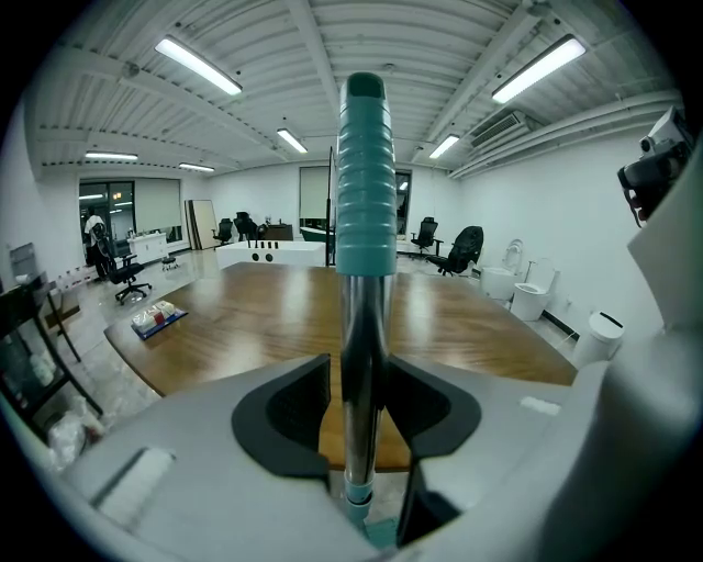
depth of the spot at pixel (253, 229)
In meters, please. Use a full sentence. From the viewpoint of this photo, the spot at pixel (253, 229) is 3.29 metres away.
what's the real distance the spot at pixel (310, 253) to the spot at pixel (424, 177)
In meters, please. Use a full sentence. Going straight from the spot at pixel (310, 253) to the spot at pixel (424, 177) covers 4.13 metres.
How far does the spot at pixel (310, 253) lie from the point of view of this shot (meters)? Use a full sentence. The camera sees the spot at pixel (310, 253) at a depth of 1.86 metres.
Tell me the distance from the viewpoint to the spot at pixel (252, 152). In meters, please. Use a full sentence. The z-distance from the camera to the spot at pixel (252, 152) is 3.33 metres.
